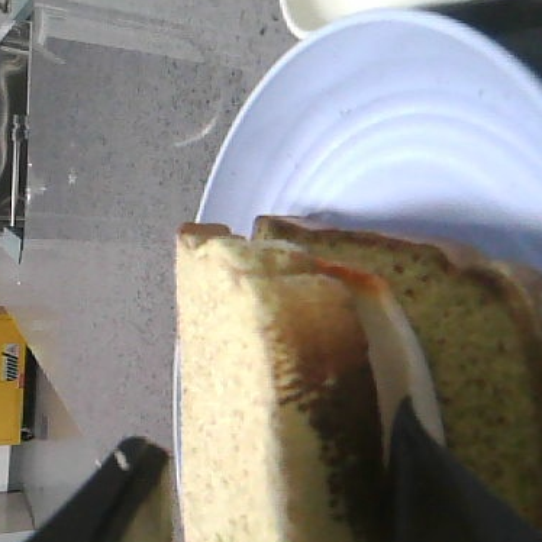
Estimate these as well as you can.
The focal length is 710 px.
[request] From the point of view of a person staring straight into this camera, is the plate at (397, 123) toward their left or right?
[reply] left
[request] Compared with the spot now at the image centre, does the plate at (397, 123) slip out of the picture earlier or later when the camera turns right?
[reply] later
